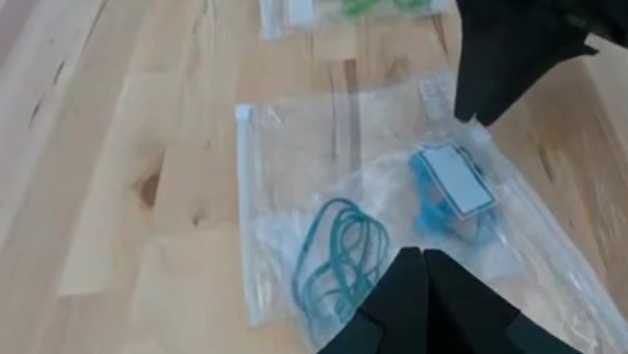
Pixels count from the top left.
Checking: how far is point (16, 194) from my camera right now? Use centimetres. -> 34.1 cm
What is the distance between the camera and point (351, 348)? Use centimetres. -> 6.2 cm
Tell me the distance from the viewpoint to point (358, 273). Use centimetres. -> 27.5 cm
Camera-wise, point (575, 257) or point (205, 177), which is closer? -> point (575, 257)
